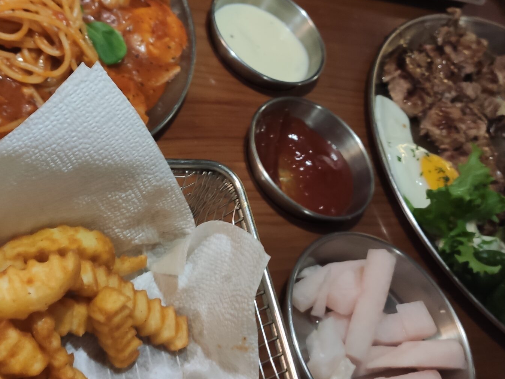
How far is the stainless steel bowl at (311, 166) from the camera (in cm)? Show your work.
Edges: (248, 160), (370, 161)
Actual size ≈ 7.5 cm
Size in the image = √((370 - 248)² + (161 - 160)²) = 122 px
Focal length ≈ 720 px
Distance from the camera = focal length · actual size / size in the image = 720 · 7.5 / 122 = 44.3 cm
